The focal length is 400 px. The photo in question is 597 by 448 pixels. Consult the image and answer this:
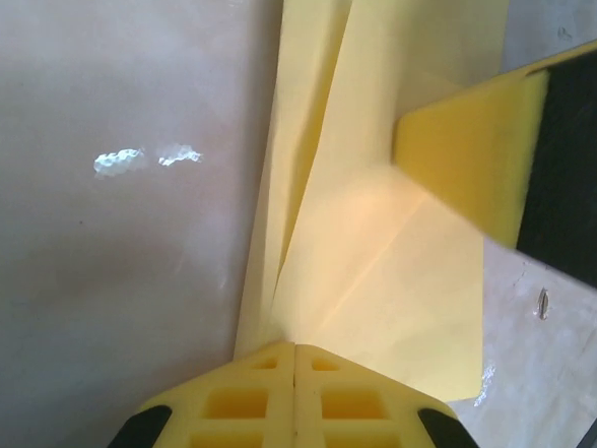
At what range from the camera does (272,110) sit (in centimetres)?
8.7

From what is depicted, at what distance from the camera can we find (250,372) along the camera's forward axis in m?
0.077

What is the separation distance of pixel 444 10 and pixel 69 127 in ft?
0.353

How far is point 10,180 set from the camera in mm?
60

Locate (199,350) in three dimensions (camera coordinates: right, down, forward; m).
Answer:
(-0.020, 0.026, 0.082)

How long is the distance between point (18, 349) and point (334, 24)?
0.302 ft

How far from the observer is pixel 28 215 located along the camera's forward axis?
6.2 cm

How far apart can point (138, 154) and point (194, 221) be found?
0.65 inches

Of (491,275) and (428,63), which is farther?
(491,275)

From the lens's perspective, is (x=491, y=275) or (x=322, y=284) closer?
(x=322, y=284)

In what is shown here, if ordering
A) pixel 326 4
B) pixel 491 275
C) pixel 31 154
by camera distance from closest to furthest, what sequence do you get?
1. pixel 31 154
2. pixel 326 4
3. pixel 491 275

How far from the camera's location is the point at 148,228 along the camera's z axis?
0.074 metres

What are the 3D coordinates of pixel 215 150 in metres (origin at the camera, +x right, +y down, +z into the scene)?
(-0.017, -0.015, 0.080)

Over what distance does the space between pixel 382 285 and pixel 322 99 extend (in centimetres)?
5.4

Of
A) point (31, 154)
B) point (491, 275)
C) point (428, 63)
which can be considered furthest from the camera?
point (491, 275)

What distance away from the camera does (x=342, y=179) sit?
0.101 m

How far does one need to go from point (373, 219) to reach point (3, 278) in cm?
8.2

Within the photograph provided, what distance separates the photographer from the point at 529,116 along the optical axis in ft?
0.237

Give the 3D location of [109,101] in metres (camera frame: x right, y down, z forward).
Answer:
(-0.032, -0.021, 0.067)

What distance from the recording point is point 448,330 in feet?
0.448

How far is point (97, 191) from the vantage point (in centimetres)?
6.8

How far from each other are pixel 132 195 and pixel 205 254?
0.019 m
